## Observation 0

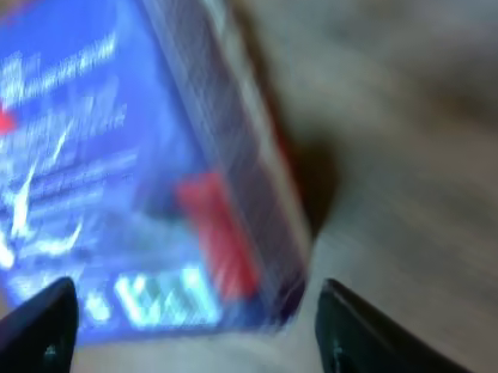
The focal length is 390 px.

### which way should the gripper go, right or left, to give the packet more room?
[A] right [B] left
A

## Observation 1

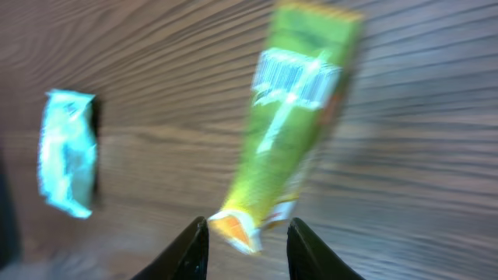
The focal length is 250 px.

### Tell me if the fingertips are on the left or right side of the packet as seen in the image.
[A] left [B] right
B

